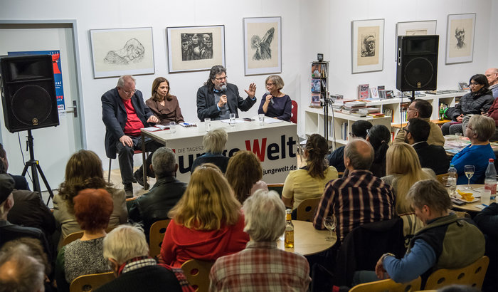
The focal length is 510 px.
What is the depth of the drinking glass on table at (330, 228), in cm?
326.8
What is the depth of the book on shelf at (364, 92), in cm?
939.8
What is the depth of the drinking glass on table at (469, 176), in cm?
447.7
